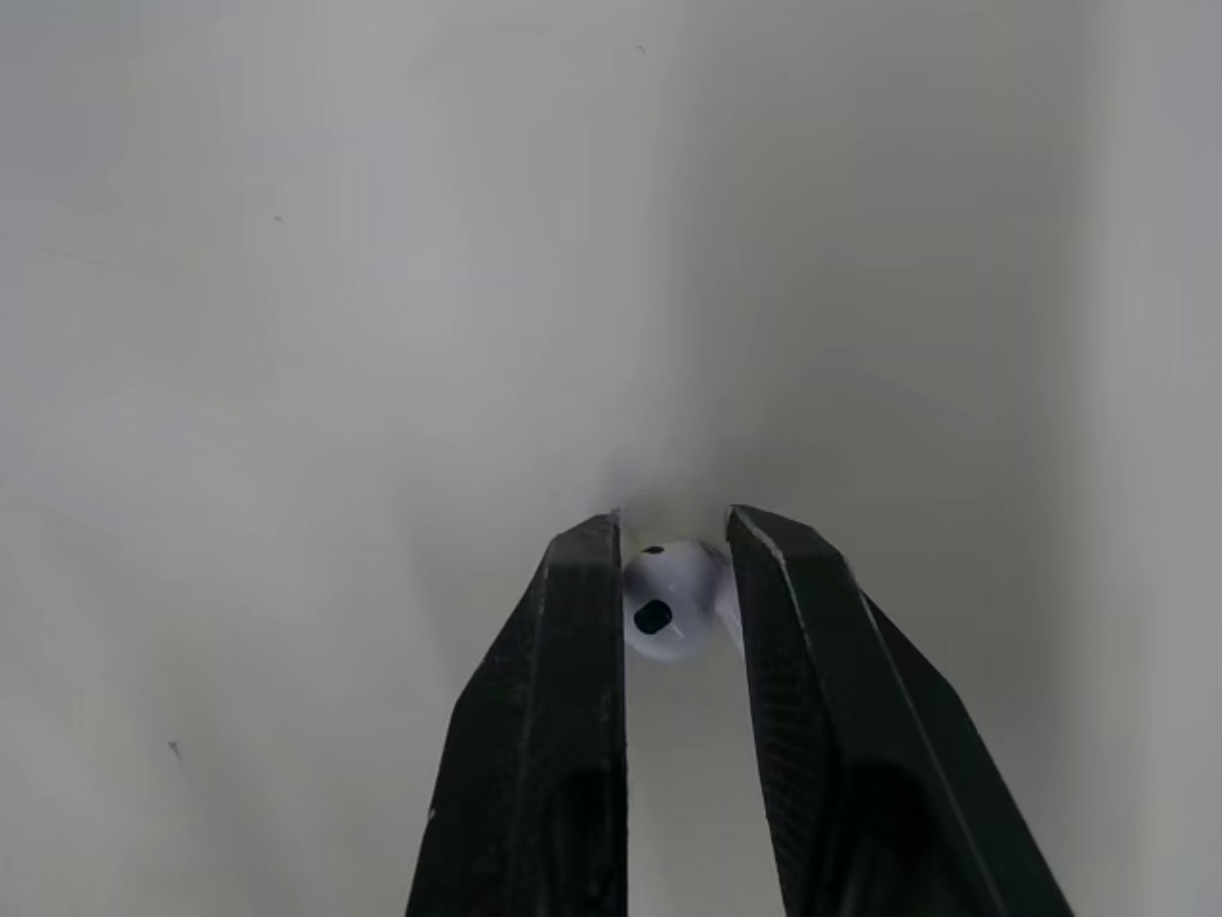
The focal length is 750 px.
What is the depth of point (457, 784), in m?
0.060
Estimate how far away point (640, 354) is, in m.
0.098
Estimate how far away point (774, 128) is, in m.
0.089
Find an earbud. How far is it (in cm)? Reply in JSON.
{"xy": [676, 583], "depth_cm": 10.1}
